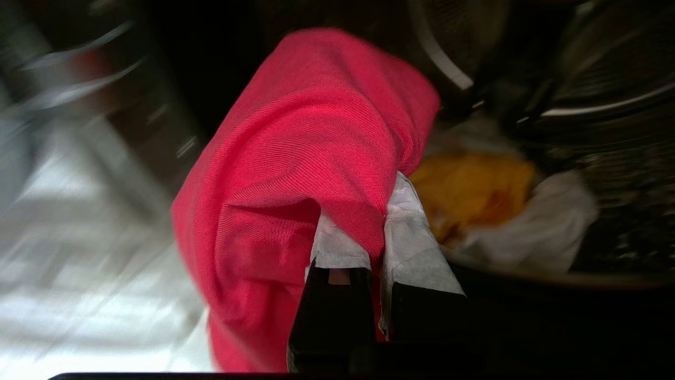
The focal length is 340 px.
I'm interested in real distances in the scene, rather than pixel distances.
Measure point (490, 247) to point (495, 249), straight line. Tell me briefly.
Around 0.5 cm.

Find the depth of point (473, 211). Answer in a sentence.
I'd estimate 36.9 cm.

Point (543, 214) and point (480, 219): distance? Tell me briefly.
Roughly 6.4 cm in a straight line.

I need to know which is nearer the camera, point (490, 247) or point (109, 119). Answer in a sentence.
Point (109, 119) is the nearer one.

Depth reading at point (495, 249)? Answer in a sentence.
Its depth is about 34.7 cm.

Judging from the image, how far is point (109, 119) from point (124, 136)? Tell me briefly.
Best guess: 2.4 cm.

